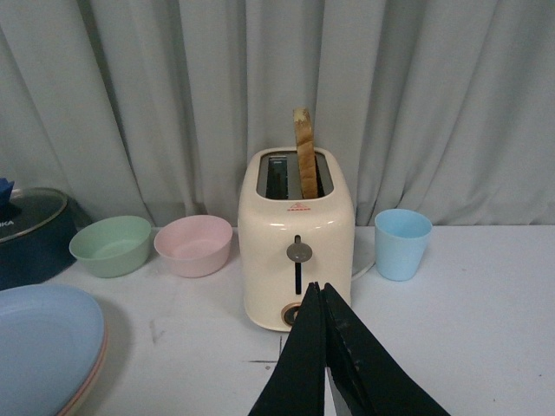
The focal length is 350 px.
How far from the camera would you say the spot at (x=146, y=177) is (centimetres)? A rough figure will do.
56 cm

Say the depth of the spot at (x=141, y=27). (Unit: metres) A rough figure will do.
0.42 m

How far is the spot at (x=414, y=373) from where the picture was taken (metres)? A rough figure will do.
0.37 m

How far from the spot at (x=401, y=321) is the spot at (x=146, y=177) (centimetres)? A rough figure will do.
44 cm

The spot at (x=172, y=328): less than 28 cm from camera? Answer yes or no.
No

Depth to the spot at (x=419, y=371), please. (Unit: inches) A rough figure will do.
15 in

